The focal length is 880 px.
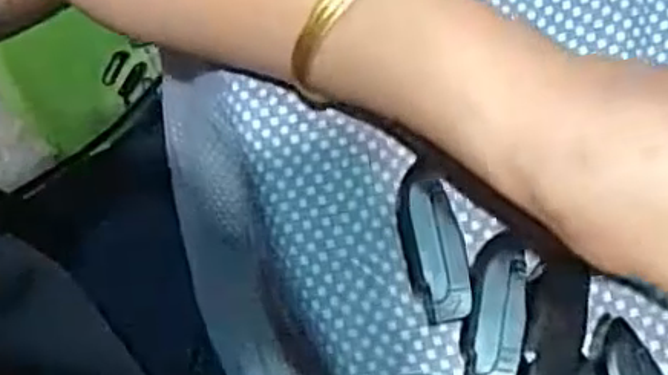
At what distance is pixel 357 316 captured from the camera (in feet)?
0.987

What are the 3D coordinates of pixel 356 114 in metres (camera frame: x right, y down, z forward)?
(0.008, -0.026, 0.319)

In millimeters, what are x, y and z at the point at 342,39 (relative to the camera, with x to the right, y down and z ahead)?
(2, -44, 262)

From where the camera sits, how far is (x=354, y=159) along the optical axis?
315mm

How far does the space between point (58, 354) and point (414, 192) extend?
216 millimetres

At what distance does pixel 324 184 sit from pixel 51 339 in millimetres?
188

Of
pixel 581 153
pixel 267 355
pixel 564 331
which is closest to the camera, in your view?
pixel 581 153

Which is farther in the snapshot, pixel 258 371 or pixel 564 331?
pixel 258 371

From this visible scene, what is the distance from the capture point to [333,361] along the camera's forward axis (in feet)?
0.981

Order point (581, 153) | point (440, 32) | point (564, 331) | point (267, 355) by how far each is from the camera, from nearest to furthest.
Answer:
1. point (581, 153)
2. point (440, 32)
3. point (564, 331)
4. point (267, 355)

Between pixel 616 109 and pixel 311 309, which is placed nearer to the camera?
pixel 616 109

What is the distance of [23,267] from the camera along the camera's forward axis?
413 millimetres

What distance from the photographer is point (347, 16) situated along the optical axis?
0.853ft

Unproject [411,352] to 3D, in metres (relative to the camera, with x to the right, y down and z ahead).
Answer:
(0.026, 0.056, 0.297)

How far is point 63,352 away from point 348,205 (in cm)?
19.3

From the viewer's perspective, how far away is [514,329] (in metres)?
0.286

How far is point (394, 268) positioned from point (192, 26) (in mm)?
108

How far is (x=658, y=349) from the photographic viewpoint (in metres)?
0.300

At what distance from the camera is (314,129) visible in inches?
12.49

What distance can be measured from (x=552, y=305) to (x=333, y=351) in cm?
7.4

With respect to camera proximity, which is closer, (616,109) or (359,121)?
(616,109)

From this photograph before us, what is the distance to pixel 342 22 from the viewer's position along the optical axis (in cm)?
26.1
